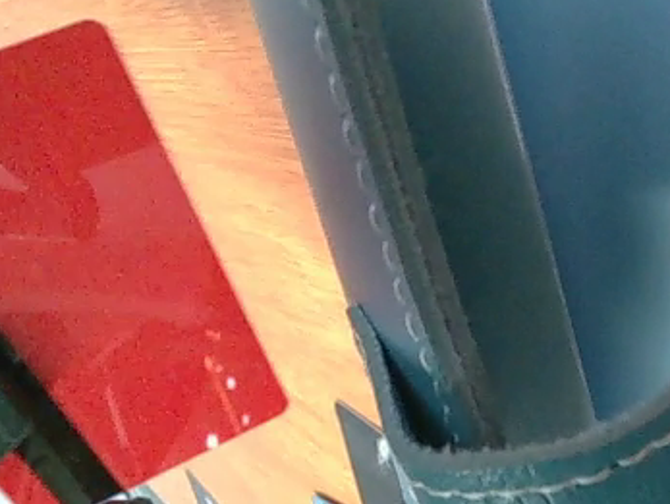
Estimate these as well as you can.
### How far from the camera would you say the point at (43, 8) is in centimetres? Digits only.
27.3

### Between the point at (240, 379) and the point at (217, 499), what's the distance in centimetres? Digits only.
28.7

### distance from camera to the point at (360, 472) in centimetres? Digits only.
21.6

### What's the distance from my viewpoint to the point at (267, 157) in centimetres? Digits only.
17.8

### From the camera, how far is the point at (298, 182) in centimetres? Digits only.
17.0

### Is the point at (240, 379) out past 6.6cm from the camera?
yes

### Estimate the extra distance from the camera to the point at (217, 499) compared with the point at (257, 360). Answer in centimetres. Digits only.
26.2

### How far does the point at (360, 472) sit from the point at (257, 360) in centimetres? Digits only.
8.3

